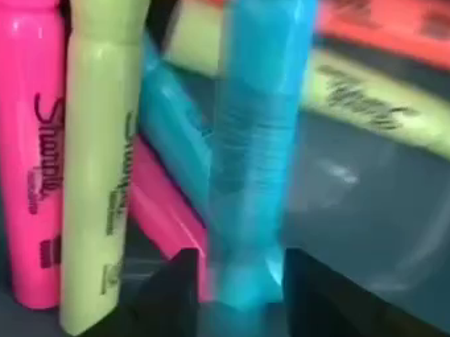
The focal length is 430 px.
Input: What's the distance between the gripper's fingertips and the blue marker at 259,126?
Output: Looks like 3.9 centimeters.
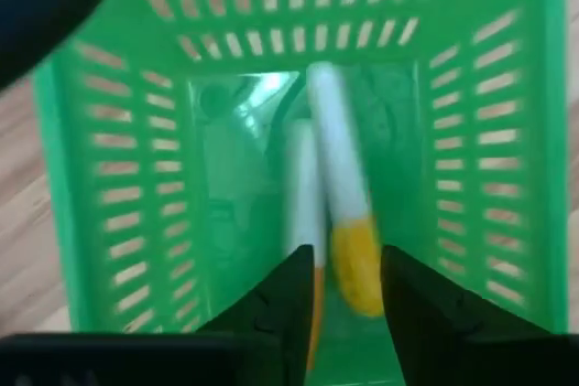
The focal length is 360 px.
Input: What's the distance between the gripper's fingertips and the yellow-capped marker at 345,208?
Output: Looks like 1.7 centimeters.
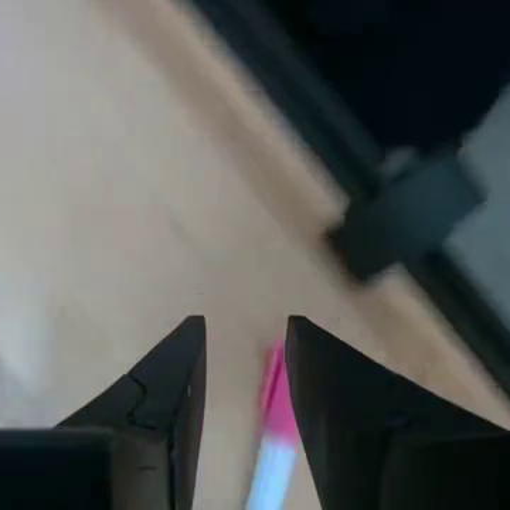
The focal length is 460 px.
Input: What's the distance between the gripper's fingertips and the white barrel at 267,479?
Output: Looks like 7.9 centimeters.
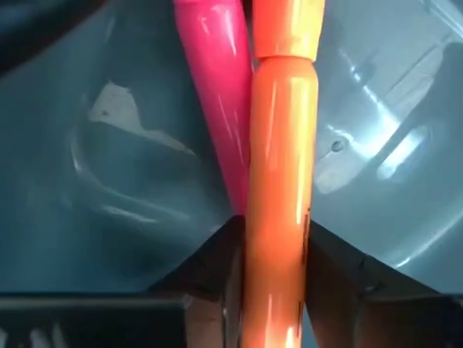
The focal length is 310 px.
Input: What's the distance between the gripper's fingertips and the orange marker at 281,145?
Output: Looks like 3.9 centimeters.
